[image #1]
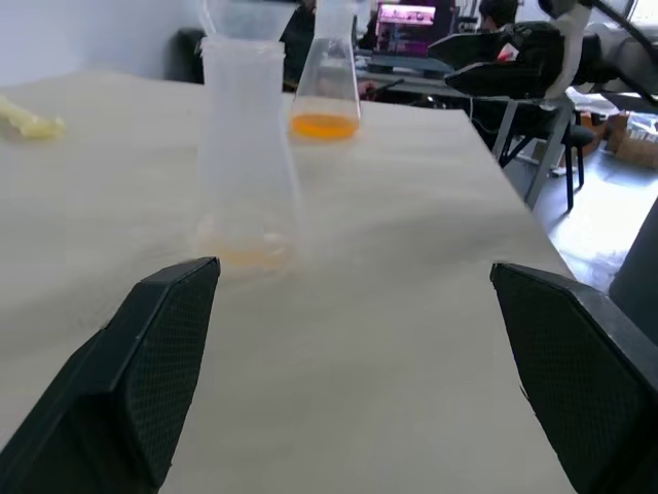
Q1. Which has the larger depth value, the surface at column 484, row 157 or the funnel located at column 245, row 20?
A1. The surface at column 484, row 157 lies farther out.

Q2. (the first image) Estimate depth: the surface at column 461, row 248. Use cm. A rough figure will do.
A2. About 31 cm from the camera.

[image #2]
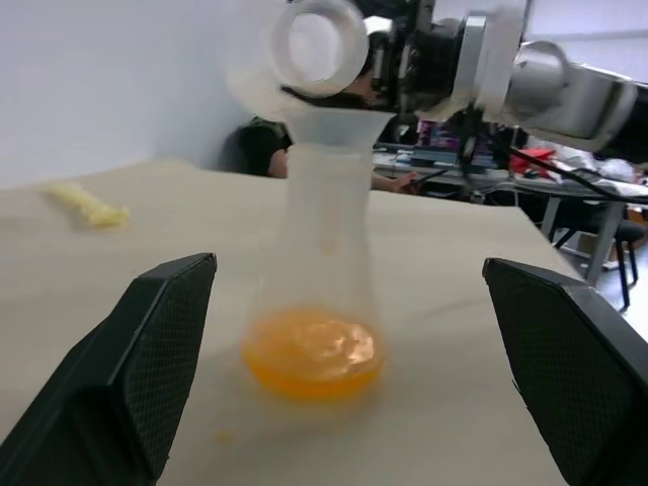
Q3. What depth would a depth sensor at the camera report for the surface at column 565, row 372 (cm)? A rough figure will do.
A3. Maybe 7 cm.

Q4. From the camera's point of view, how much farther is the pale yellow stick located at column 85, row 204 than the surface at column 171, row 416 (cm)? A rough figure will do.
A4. 44 cm, approximately.

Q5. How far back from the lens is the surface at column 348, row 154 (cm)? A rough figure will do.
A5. Depth: 19 cm.

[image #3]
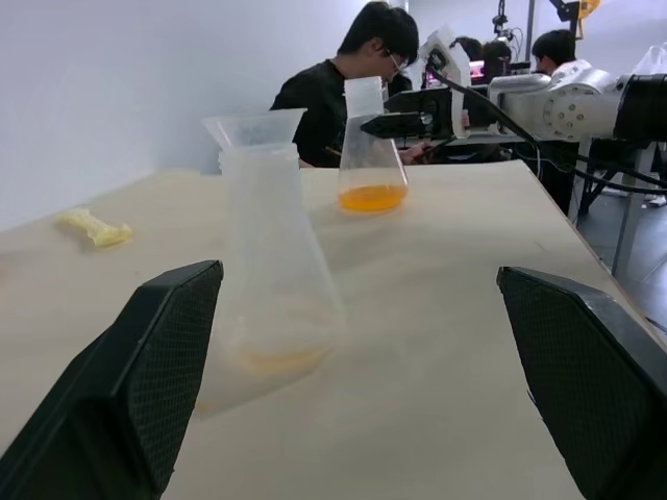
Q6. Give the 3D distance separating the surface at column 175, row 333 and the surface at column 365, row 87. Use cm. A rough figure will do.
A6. roughly 41 cm

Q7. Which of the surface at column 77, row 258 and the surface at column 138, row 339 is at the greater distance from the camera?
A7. My answer is the surface at column 77, row 258.

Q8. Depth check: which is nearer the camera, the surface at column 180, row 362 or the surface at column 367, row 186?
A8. That's the surface at column 180, row 362.

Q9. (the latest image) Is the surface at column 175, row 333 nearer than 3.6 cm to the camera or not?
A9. no

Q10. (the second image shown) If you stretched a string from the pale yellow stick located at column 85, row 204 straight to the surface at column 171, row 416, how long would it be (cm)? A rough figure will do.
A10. Around 52 cm, point to point.

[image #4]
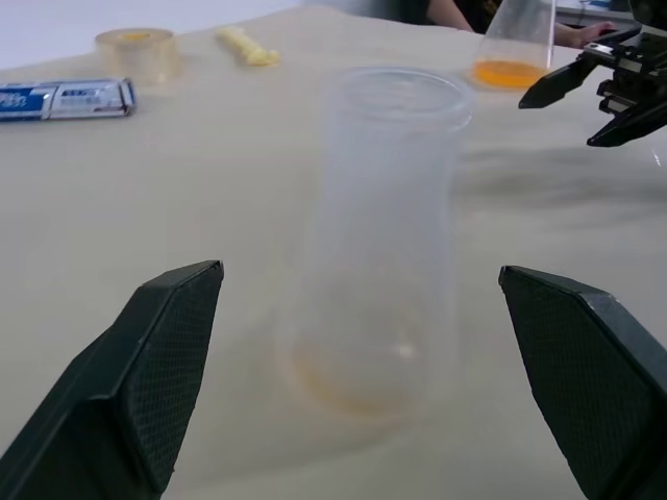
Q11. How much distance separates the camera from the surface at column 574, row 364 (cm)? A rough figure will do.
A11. Close to 7 cm.

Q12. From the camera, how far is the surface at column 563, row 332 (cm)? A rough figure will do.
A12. I'd say 8 cm.

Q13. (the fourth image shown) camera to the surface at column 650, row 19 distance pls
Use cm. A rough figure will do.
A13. Roughly 30 cm.

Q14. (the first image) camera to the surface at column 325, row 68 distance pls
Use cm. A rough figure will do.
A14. Around 49 cm.

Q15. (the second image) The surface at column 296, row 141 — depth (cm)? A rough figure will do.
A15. That's 20 cm.

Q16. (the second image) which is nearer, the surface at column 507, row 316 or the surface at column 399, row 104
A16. Pretty sure it's the surface at column 507, row 316.

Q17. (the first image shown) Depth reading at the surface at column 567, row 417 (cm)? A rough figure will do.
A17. It's 7 cm away.

